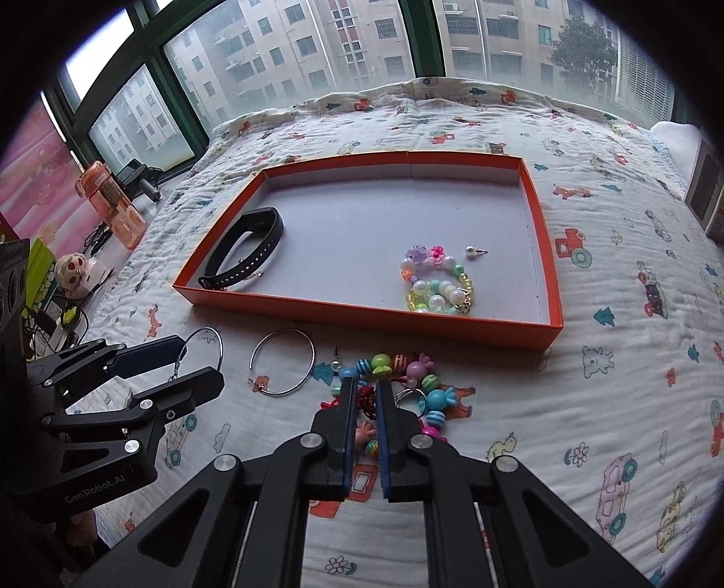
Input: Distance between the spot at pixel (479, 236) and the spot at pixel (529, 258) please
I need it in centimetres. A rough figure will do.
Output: approx. 4 cm
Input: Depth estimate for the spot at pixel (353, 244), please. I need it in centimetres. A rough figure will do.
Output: approx. 23 cm
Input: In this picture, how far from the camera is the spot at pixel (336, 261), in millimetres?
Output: approx. 221 mm
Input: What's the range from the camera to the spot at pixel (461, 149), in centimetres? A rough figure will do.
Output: approx. 29 cm
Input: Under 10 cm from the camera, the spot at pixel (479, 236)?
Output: no
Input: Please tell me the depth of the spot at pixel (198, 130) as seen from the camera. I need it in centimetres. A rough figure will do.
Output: approx. 54 cm
